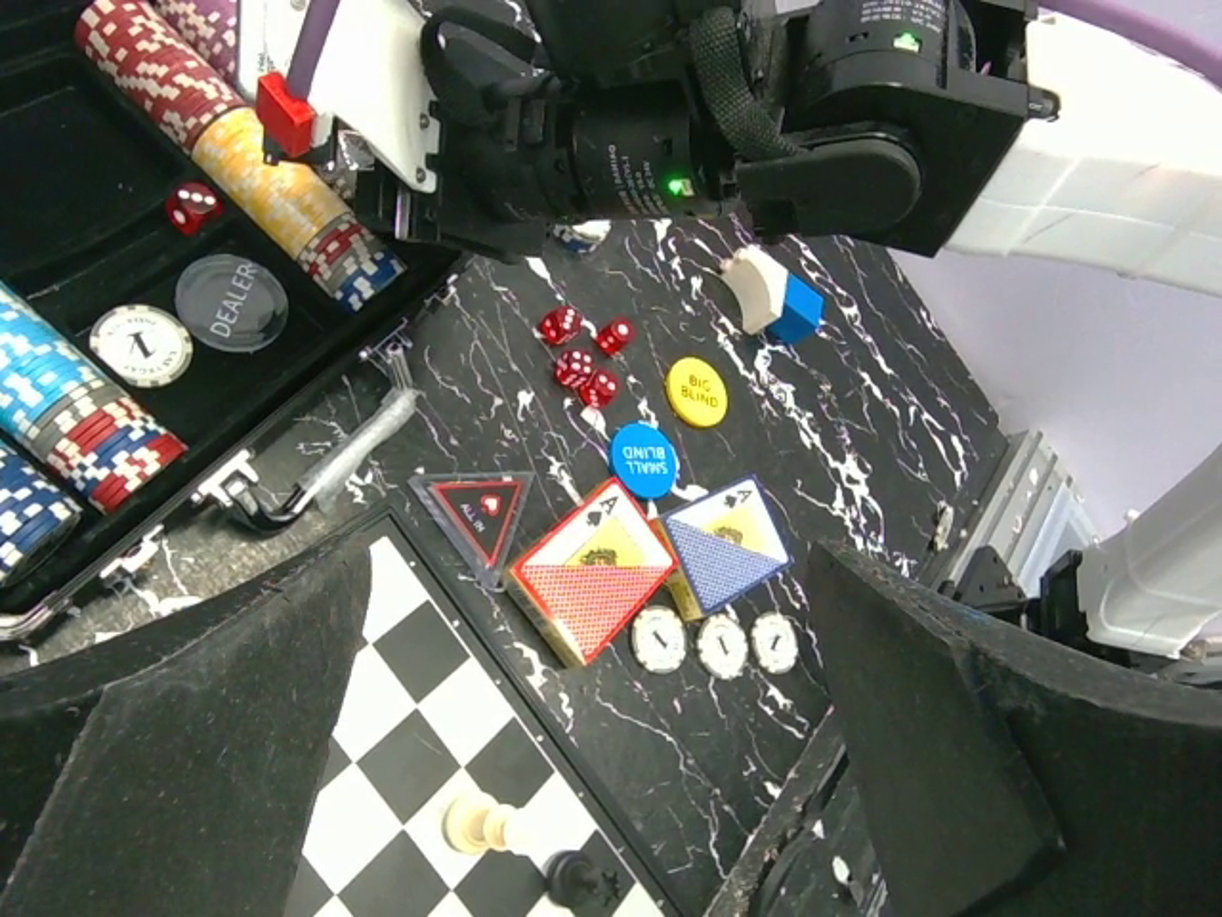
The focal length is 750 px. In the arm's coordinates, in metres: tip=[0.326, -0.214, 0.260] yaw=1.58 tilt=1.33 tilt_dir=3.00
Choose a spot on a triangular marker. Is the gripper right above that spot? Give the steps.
Triangular marker: pixel (478, 507)
Spot straight below the gripper: (308, 684)
Error right in the image ≈ 0.072 m
Error up in the image ≈ 0.096 m
Image right, in the arm's axes = (cos(yaw), sin(yaw)) = (cos(1.58), sin(1.58)) = (-0.009, 1.000)
Image up, in the arm's axes = (-sin(yaw), cos(yaw)) = (-1.000, -0.009)
Move = error right · image right + error up · image up = 0.072 · (-0.009, 1.000) + 0.096 · (-1.000, -0.009) = (-0.097, 0.071) m
Goal = tip + move = (0.326, -0.214) + (-0.097, 0.071) = (0.229, -0.143) m
Distance to move = √((-0.097)² + 0.071²) = 0.120 m
Lined up (within 0.02 m)? 0.120 ≥ 0.02, so no
